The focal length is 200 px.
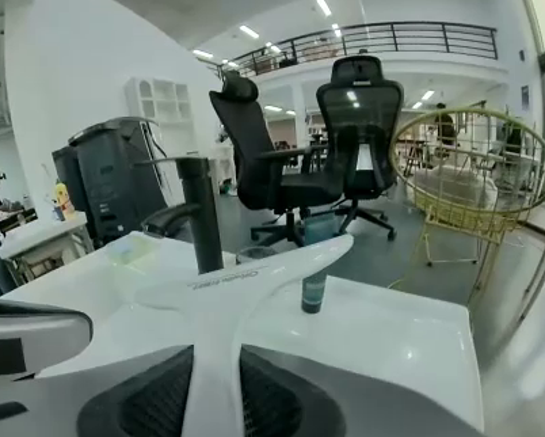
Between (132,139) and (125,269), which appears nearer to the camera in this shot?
(125,269)

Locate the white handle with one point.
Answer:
[206,402]

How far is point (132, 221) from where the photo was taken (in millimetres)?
1258

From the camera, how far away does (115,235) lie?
1287 millimetres

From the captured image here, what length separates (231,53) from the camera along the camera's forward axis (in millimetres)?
5654

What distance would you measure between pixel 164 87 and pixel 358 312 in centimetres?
353.2

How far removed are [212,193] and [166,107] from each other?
126.77 inches

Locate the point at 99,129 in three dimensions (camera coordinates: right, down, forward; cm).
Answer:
(-112.3, -66.1, 103.9)

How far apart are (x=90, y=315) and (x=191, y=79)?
4050 millimetres

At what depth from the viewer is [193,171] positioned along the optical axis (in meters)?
0.241

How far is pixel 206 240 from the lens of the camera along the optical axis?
0.270 m

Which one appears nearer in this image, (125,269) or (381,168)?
(125,269)

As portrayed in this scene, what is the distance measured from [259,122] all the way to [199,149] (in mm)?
2366

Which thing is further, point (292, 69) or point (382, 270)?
point (292, 69)

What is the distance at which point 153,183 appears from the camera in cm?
144.3

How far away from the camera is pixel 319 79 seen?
492.1 cm

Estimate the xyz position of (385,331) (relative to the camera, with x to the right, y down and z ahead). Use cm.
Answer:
(12.6, 11.4, 19.6)

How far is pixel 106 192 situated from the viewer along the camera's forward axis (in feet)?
3.860
